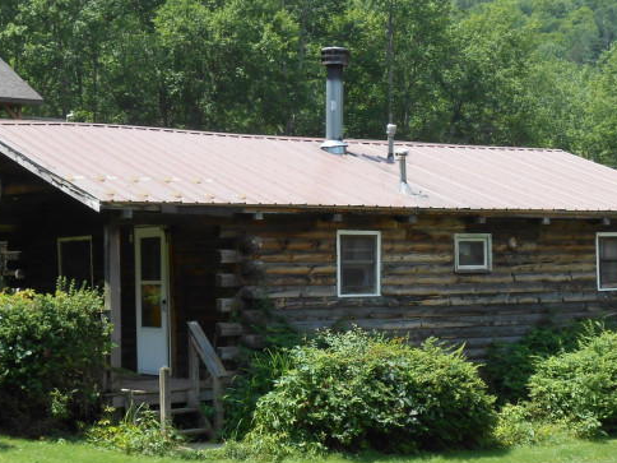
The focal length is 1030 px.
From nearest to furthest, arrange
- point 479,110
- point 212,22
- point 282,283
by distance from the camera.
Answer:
point 282,283 → point 212,22 → point 479,110

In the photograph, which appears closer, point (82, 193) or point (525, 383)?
point (82, 193)

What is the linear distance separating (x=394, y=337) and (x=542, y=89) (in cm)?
4677

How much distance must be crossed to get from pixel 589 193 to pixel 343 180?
5005mm

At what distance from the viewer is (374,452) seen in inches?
486

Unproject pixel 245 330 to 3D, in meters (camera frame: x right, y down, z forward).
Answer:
(-0.86, 1.36, 14.03)

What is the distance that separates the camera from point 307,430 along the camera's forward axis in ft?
40.5

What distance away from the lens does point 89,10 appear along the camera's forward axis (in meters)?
38.2

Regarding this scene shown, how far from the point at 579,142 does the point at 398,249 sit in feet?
145

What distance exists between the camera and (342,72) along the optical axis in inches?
780

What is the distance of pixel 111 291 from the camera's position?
12.9m

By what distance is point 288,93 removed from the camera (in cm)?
3940

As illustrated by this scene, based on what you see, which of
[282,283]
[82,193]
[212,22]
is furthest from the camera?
[212,22]

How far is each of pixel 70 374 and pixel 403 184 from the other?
21.7 ft

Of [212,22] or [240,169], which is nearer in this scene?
[240,169]

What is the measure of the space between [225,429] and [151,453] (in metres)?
1.46

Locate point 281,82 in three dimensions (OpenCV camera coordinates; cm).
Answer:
(-104, -566, 3904)

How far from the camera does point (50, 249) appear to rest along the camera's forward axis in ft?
59.1

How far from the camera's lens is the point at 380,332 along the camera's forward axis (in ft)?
50.7

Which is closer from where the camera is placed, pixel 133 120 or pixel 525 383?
pixel 525 383

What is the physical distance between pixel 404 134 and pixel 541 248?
26.1 m

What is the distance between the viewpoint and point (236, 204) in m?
13.3

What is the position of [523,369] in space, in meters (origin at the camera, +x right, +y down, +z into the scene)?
(3.33, 2.13, 16.11)
